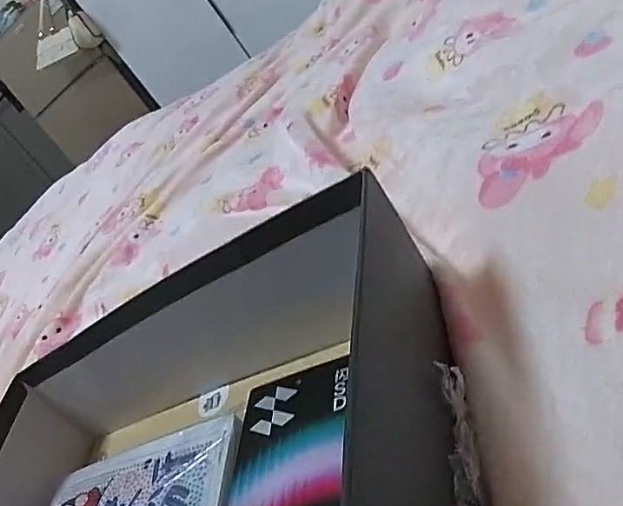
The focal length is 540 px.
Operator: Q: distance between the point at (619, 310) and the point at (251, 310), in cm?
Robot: Close to 18.1 cm.
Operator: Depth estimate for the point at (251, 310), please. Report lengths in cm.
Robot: Its depth is about 28.1 cm.
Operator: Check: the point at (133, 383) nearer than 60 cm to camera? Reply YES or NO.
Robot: YES.
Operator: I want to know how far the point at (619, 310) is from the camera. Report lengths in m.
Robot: Somewhere near 0.167 m.
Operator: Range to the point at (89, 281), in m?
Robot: That's 0.669 m.
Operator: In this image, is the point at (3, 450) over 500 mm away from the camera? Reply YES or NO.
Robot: NO.
